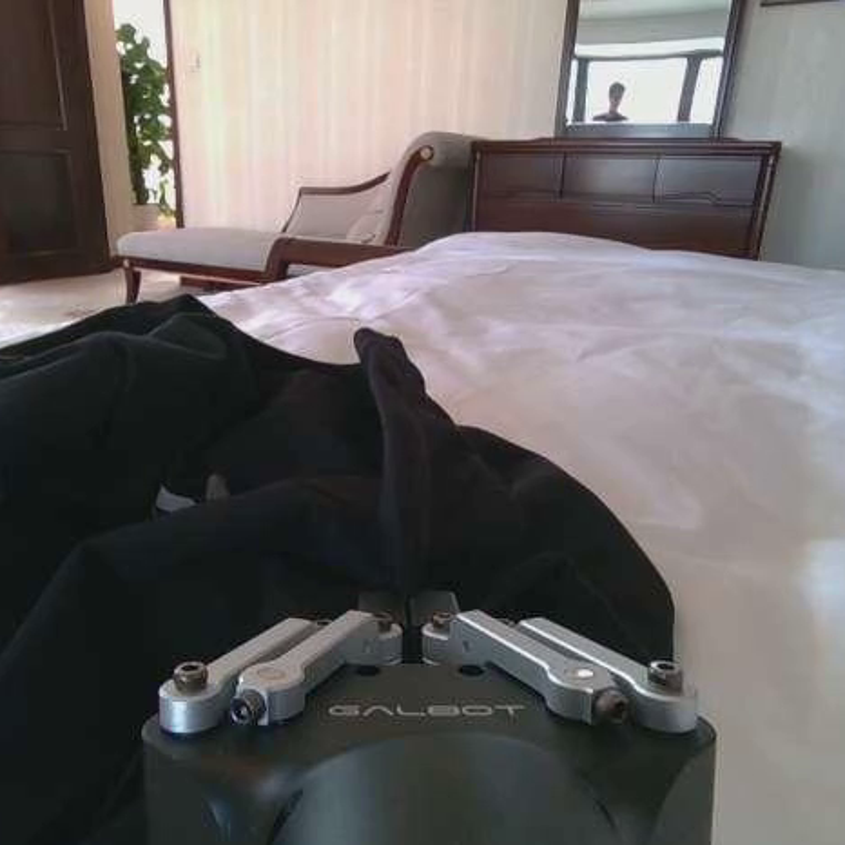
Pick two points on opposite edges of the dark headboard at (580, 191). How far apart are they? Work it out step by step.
Real span ≈ 112.5 cm
Endpoints: (473, 186), (767, 200)
Apparent span = sqrt((767 - 473)^2 + (200 - 186)^2) = 294 px
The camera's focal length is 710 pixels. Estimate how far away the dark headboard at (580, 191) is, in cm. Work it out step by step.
Distance = focal length * real span / apparent span = 710 * 112.5 / 294 = 271.7 cm
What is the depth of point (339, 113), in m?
3.77
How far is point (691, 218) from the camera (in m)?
2.68
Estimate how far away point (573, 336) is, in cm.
66.9
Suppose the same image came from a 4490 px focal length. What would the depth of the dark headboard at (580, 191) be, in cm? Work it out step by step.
Distance = focal length * real span / apparent span = 4490 * 112.5 / 294 = 1718.1 cm
